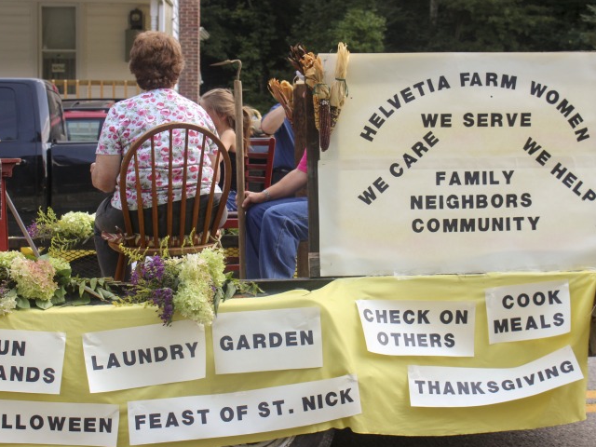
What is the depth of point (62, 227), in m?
4.820
